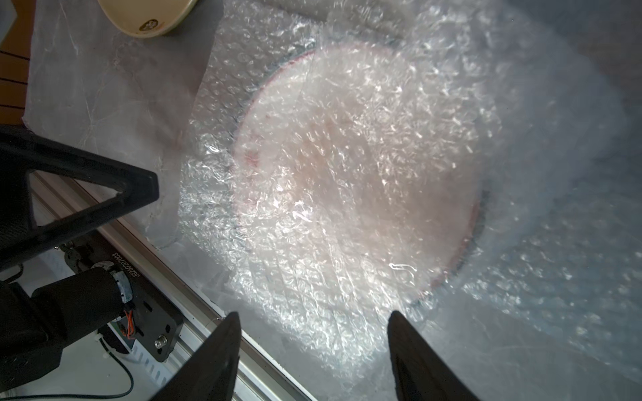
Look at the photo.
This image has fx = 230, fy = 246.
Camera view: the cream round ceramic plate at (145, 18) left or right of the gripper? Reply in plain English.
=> In this image, the cream round ceramic plate at (145, 18) sits on the gripper's left.
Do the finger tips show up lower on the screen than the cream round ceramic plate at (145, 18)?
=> Yes.
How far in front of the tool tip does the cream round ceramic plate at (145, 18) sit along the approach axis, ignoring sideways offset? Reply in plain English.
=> Along the gripper's pointing direction, the cream round ceramic plate at (145, 18) lies ahead of the fingertips by 20.1cm.
